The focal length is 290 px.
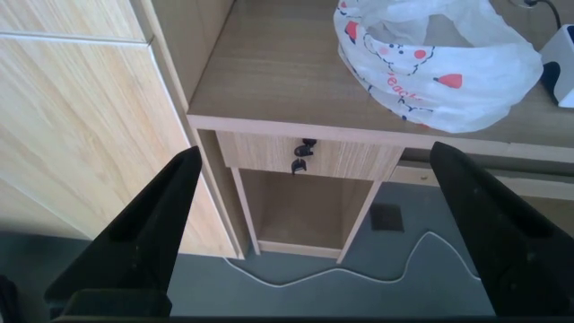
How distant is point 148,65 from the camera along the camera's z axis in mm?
344

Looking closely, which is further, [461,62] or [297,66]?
[297,66]

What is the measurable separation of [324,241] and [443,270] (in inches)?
17.42

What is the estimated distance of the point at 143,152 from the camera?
1.623 feet

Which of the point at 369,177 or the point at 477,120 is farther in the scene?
the point at 369,177

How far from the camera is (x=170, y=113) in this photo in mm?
409

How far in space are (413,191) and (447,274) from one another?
0.323m

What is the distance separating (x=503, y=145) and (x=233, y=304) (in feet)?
2.759

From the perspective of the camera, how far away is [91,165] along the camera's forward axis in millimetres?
539

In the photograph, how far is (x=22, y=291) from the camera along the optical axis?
94.3cm

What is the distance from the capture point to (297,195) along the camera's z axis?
3.289ft

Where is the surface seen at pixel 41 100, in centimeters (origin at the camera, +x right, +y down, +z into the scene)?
(-34.5, -10.4, 40.6)

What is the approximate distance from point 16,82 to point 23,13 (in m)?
0.124

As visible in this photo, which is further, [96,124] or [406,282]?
[406,282]

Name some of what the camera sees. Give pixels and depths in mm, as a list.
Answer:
- shopping bag [440,54]: 310 mm
- key [301,157]: 488 mm

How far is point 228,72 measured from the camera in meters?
0.465

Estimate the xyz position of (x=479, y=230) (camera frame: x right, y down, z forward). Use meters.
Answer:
(0.062, 0.018, 0.097)

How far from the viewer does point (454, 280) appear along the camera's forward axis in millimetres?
1003
